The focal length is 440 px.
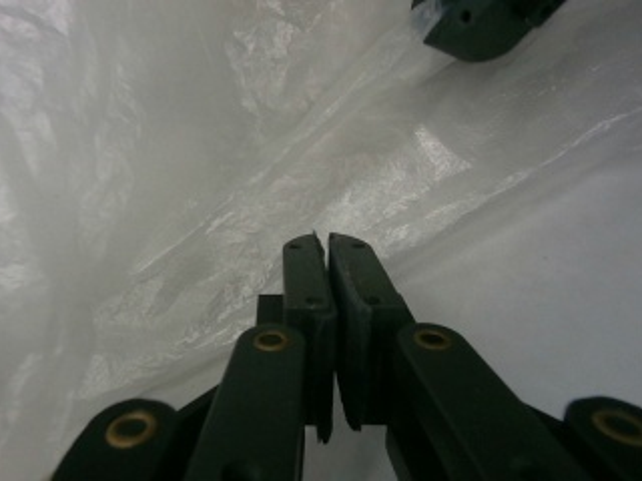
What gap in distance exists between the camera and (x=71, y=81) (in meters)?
0.14

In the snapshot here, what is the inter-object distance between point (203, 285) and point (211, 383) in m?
0.02

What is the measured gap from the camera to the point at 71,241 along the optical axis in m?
0.10

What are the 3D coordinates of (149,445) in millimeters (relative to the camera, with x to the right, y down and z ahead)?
(-21, 25, 52)

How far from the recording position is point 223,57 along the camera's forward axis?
0.477 ft

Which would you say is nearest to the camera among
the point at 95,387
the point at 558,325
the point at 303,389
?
the point at 303,389

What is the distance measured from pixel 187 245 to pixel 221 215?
1.1cm

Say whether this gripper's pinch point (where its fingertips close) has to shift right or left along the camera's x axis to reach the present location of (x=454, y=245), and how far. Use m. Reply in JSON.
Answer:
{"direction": "right", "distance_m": 0.035}

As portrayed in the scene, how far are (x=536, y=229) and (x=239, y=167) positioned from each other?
3.41 inches

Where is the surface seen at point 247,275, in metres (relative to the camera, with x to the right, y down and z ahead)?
(-0.017, 0.008, 0.101)

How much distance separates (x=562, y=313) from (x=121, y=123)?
134 mm

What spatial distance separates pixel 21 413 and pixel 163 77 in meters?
0.11

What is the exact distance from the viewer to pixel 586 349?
0.370 ft

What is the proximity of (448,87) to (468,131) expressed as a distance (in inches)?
0.65

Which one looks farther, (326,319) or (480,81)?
(480,81)

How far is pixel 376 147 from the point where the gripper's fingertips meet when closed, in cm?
4.3

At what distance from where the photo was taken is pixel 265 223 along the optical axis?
108mm

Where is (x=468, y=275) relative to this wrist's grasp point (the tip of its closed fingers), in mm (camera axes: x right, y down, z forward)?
(38, 2, 5)

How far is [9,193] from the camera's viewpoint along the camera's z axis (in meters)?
0.11

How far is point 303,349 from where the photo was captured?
67 mm

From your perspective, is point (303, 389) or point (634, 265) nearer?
point (303, 389)

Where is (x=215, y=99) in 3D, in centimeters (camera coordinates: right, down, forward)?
(-3.5, -4.7, 14.1)

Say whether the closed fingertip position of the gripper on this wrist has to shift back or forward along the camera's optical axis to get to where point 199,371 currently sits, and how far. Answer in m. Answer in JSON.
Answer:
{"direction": "back", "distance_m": 0.020}

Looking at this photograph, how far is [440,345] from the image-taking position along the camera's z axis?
2.67 inches

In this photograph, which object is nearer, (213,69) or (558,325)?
(558,325)

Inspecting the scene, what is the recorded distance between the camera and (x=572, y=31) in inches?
5.70

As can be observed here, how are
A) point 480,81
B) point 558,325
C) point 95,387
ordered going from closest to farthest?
point 95,387 → point 558,325 → point 480,81
